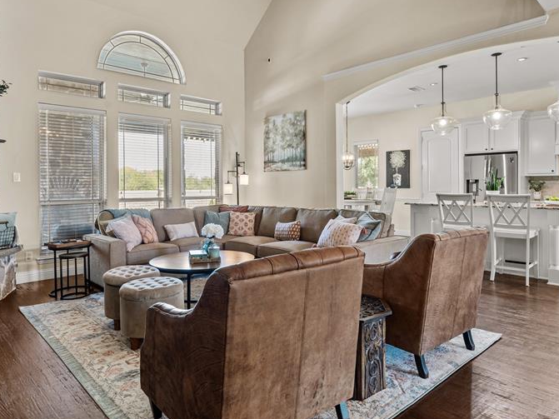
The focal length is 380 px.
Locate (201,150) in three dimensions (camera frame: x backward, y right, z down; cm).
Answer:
(-684, -143, -109)

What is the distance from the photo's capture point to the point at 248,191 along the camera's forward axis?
741 centimetres

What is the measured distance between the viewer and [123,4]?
562 cm

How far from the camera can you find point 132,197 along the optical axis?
19.8ft

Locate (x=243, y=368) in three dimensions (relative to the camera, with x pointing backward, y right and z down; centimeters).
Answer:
(-148, -14, 59)

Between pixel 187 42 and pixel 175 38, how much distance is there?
25 cm

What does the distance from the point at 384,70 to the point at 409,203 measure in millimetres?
2107

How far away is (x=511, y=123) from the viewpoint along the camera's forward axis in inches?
282

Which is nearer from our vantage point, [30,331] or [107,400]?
[107,400]

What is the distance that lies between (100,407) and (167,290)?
2.99 ft

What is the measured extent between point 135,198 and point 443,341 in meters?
4.96

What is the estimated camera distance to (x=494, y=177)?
748 centimetres

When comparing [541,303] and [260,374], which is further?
[541,303]

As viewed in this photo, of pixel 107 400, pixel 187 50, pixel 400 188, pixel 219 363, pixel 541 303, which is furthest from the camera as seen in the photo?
pixel 400 188

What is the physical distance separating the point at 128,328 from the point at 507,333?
121 inches

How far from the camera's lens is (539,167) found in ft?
23.2

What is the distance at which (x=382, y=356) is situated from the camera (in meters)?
2.35

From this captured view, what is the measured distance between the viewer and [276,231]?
552cm

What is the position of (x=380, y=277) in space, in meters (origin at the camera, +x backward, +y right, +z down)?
(-2.65, 0.69, 0.46)

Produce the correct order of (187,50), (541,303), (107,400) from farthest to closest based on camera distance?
(187,50)
(541,303)
(107,400)

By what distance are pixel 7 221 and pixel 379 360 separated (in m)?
4.20

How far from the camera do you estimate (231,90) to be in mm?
7172

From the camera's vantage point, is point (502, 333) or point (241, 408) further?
point (502, 333)
